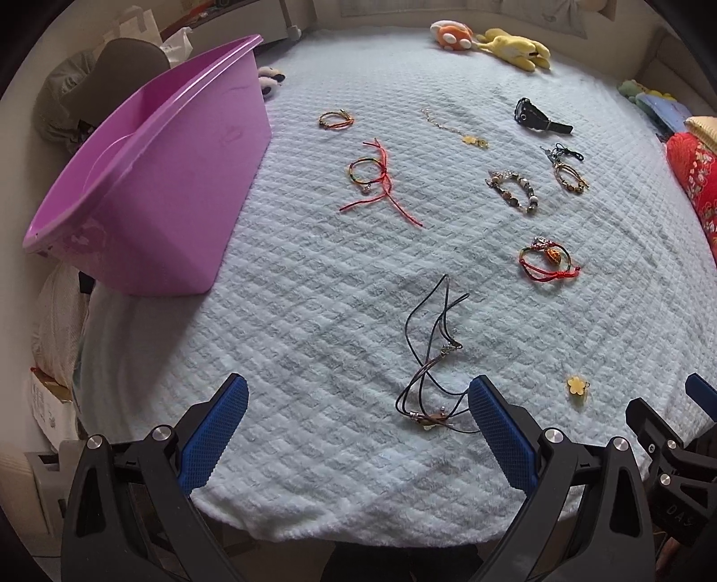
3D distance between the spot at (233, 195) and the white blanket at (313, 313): 0.179 meters
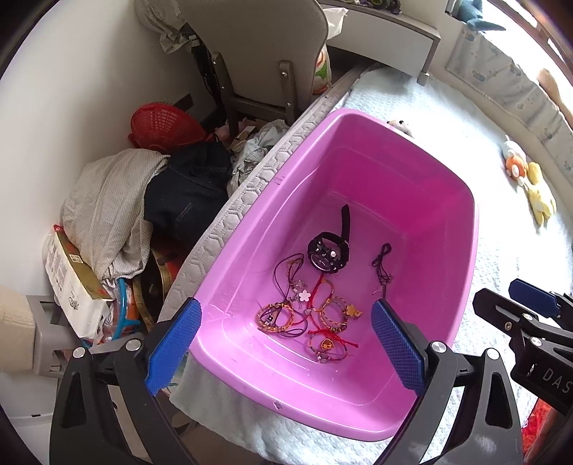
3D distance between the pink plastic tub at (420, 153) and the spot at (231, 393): 0.475 meters
